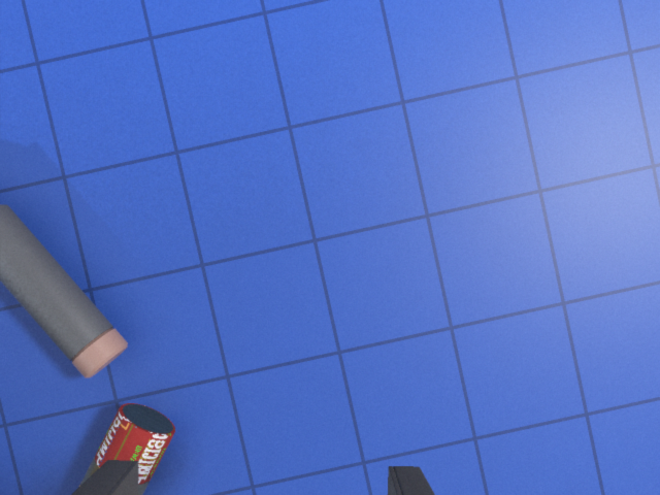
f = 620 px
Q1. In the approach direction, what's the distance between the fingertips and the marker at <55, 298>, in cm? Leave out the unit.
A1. 7.9

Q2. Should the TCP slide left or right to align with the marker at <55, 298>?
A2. left

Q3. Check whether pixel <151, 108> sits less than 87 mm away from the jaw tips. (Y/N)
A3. N.

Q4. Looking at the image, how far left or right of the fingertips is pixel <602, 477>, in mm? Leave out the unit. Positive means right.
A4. 116

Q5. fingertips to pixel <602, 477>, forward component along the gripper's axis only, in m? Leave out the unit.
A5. 0.093

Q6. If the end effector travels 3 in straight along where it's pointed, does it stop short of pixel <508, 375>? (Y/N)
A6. Y.

